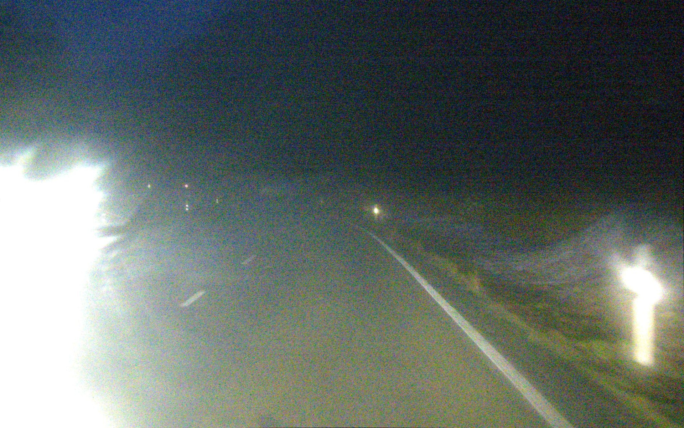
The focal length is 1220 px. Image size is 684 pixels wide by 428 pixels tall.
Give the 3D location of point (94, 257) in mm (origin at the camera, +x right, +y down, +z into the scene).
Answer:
(-2530, 491, 12593)

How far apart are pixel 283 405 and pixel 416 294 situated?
1032 centimetres

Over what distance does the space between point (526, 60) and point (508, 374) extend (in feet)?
105

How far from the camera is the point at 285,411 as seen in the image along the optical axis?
885 centimetres

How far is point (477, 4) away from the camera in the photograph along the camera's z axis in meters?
40.1

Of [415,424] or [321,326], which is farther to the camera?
[321,326]

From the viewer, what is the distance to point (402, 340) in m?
12.7

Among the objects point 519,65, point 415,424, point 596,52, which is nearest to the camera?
point 415,424

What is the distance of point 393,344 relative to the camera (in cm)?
1260

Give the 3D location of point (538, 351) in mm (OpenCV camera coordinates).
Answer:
(1907, 1345, 11684)

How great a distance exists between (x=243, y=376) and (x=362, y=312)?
5541 mm

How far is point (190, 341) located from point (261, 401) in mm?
3883

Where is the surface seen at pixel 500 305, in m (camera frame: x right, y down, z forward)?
(1.97, 1.16, 14.91)

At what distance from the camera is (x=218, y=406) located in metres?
8.94

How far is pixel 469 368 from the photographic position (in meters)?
10.7

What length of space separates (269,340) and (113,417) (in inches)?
179

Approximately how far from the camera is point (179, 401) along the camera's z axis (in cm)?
922

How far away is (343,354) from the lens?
11610 mm

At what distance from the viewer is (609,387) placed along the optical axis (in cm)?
912

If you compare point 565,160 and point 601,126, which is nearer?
point 601,126

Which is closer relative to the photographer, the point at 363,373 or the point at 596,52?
the point at 363,373

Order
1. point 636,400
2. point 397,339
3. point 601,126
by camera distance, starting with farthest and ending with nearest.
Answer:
point 601,126 > point 397,339 > point 636,400

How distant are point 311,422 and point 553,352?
133 inches
